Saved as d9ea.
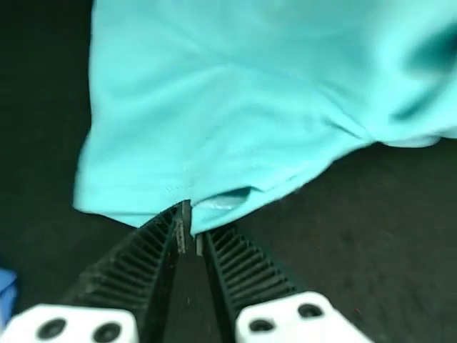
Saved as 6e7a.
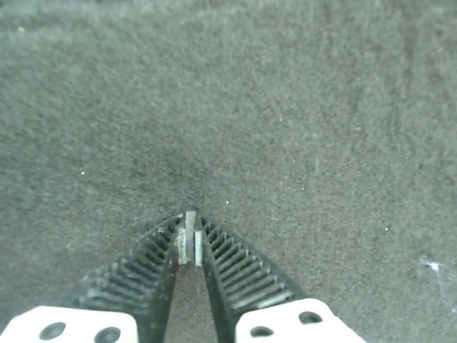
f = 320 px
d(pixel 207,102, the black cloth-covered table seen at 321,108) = 2.0 in
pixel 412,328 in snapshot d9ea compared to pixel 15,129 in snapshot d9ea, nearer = pixel 412,328 in snapshot d9ea
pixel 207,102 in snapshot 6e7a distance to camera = 5.4 in
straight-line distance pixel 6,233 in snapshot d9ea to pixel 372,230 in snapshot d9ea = 8.3 in
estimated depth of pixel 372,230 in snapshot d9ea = 7.1 in
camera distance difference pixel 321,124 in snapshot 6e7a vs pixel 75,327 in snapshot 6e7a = 3.1 in
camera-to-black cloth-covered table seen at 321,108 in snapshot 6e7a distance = 5.7 in
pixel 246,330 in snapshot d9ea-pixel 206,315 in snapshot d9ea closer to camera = pixel 246,330 in snapshot d9ea
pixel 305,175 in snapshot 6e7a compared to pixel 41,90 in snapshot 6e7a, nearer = pixel 41,90 in snapshot 6e7a
